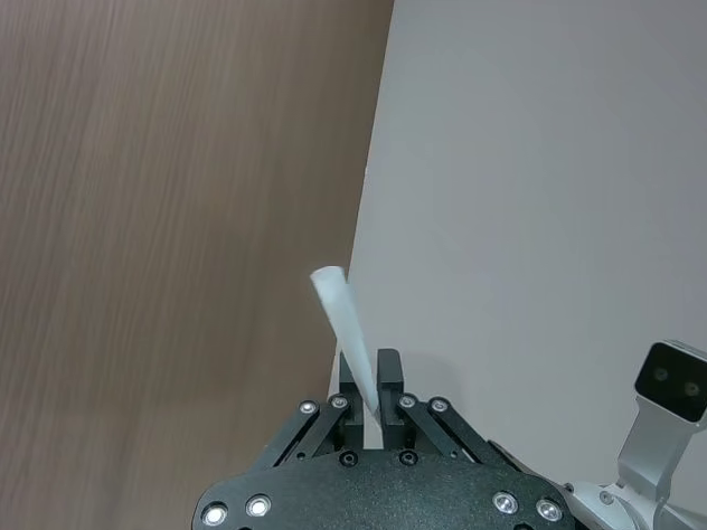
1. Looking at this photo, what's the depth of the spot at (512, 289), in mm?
I'd estimate 775 mm.
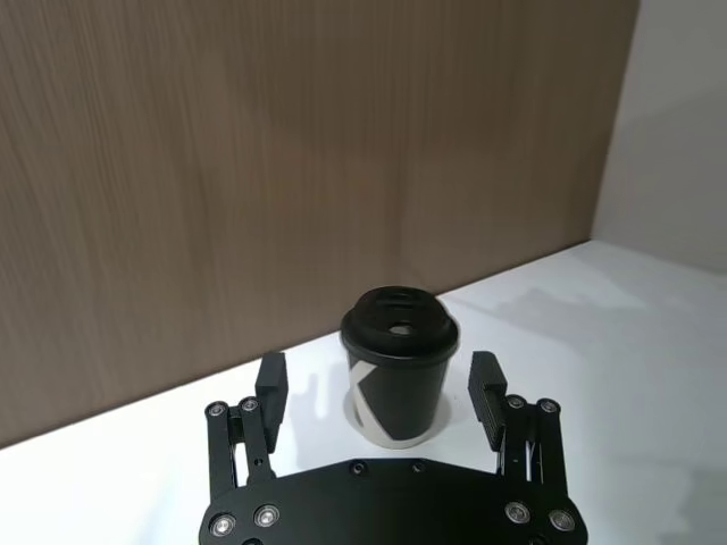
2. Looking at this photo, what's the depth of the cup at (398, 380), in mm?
I'd estimate 305 mm.
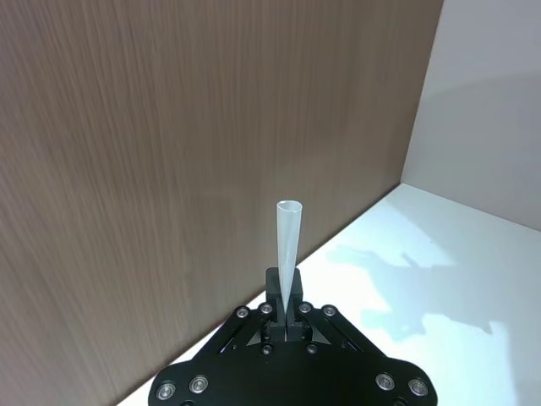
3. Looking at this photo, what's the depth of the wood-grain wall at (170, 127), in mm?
I'd estimate 268 mm.
